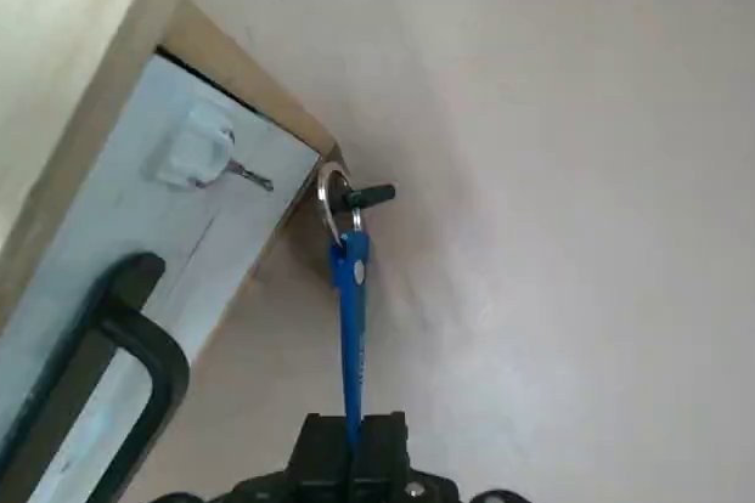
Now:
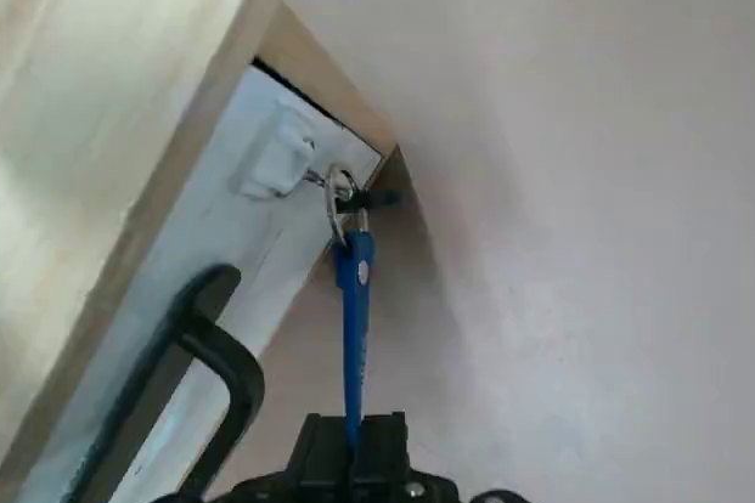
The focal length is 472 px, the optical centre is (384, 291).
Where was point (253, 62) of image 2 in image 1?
[157, 51]
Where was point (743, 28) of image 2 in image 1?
[649, 44]
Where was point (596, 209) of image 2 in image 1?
[525, 208]
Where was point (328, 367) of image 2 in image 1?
[271, 364]
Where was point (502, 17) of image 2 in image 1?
[435, 24]
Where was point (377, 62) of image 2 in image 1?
[315, 63]
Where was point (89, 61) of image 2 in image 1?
out of view
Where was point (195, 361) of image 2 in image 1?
[119, 351]
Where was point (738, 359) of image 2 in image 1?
[655, 347]
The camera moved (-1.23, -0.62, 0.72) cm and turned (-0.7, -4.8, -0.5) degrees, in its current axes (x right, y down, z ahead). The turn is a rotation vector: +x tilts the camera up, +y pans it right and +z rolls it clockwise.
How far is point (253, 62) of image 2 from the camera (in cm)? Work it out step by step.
Match in image 1: (157, 51)
Lens distortion: small
With the camera's turn undone = (157, 51) rotated by (0.7, 4.8, 0.5) degrees = (205, 51)
Parallax in x = 205 - 253 = -48 px
Pixels from centre = 205 - 384 = -179 px
Depth = (focal length · move right - pixels from centre · move ahead) / parallax = (472 · (-1.23) - (-179) · 0.72) / (-48) = (-580.56 - (-128.88)) / (-48) = -451.68 / (-48) = 9.4 cm
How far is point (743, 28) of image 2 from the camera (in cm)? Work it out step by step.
Match in image 1: (649, 44)
Lens distortion: small
With the camera's turn undone = (649, 44) rotated by (0.7, 4.8, 0.5) degrees = (708, 26)
Parallax in x = 708 - 743 = -35 px
Pixels from centre = 708 - 384 = 324 px
Depth = (focal length · move right - pixels from centre · move ahead) / parallax = (472 · (-1.23) - 324 · 0.72) / (-35) = (-580.56 - 233.28) / (-35) = -813.84 / (-35) = 23.3 cm
